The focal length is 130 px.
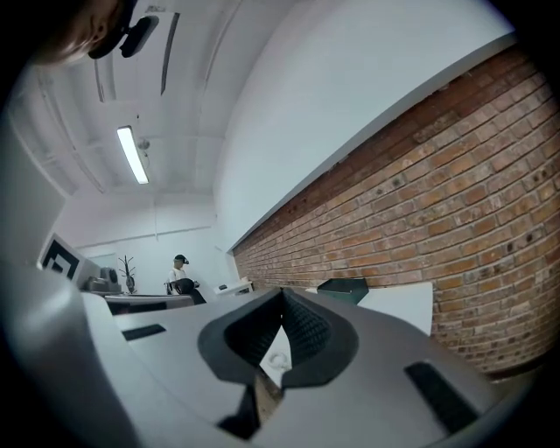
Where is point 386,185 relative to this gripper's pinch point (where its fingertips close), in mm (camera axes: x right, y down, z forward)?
(475, -227, 380)

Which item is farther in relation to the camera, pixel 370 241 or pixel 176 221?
pixel 176 221

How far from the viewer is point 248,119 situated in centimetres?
115.8

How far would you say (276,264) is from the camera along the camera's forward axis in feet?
4.50

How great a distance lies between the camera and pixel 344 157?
623 millimetres

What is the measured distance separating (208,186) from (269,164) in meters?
2.96

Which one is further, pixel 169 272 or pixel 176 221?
pixel 176 221

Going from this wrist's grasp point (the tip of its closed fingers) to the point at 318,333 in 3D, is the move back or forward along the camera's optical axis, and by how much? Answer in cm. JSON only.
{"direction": "back", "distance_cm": 4.9}

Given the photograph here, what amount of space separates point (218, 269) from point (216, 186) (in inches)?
74.86

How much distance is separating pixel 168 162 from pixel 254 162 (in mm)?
2238

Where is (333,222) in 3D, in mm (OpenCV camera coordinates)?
(309, -13, 746)

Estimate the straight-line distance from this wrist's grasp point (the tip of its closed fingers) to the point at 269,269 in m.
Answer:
1.51

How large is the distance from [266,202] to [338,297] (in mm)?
828

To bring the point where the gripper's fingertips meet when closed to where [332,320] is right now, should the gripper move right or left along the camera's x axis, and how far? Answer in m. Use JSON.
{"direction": "right", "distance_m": 0.032}

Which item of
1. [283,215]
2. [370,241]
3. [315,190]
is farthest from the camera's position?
[283,215]

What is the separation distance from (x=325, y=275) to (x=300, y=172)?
675 millimetres

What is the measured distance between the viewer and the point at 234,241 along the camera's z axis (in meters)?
2.07

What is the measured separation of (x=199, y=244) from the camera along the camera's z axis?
9.159ft

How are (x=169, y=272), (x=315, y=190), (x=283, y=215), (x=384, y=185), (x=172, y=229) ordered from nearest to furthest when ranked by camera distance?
1. (x=384, y=185)
2. (x=315, y=190)
3. (x=283, y=215)
4. (x=169, y=272)
5. (x=172, y=229)

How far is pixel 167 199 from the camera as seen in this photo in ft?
8.91

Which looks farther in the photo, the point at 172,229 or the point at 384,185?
the point at 172,229

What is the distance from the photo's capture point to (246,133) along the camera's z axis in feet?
4.03

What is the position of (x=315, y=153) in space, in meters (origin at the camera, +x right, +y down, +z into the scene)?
(0.173, -0.360, 0.609)

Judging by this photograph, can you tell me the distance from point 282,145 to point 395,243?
852 millimetres

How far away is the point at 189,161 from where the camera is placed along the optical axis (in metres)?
2.21

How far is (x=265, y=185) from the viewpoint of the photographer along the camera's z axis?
3.401 ft

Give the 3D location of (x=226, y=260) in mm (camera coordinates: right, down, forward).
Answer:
(-1291, 833, 2922)
